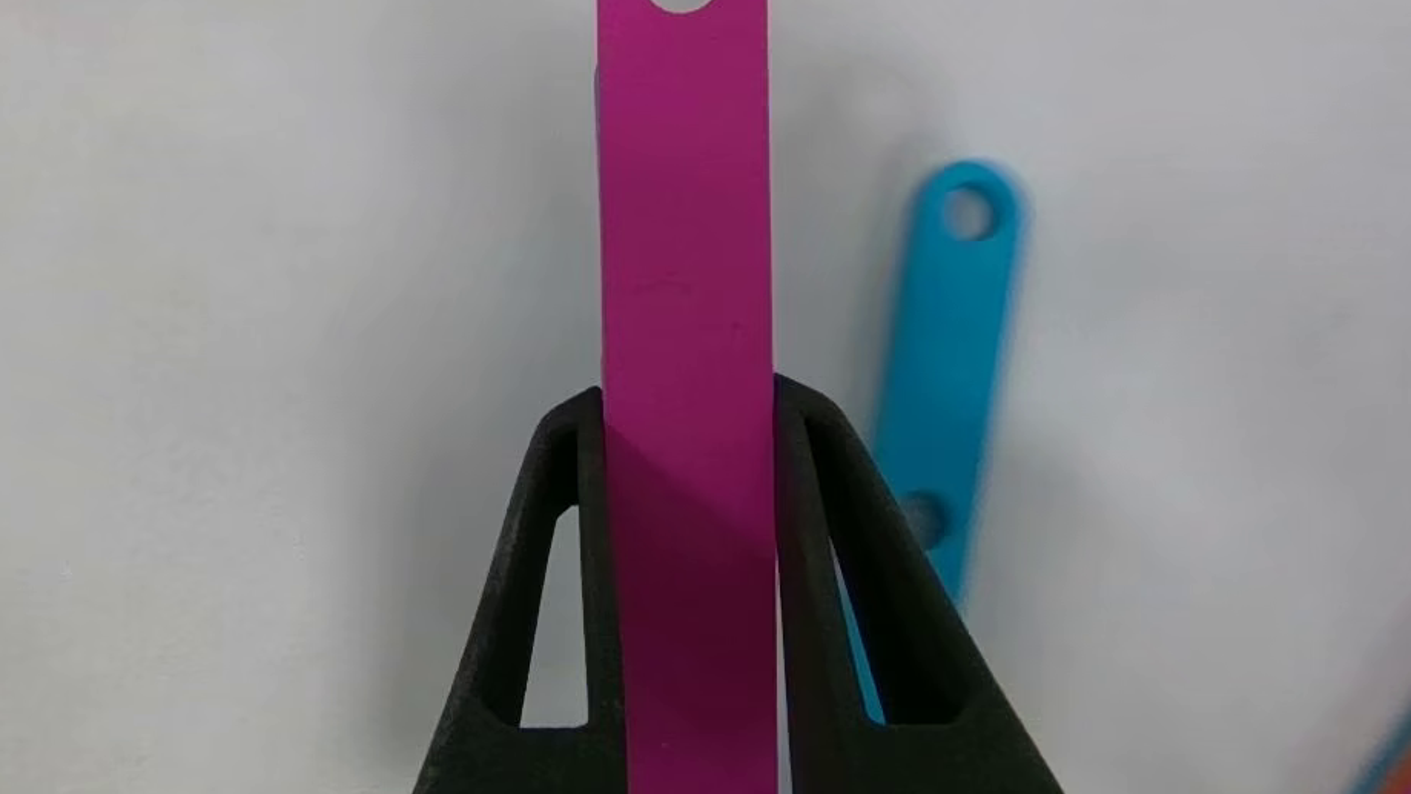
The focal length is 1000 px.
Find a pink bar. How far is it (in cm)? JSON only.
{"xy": [684, 357], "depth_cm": 12.2}
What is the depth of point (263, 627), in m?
0.161
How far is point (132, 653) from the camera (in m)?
0.159
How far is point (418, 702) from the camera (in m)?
0.163
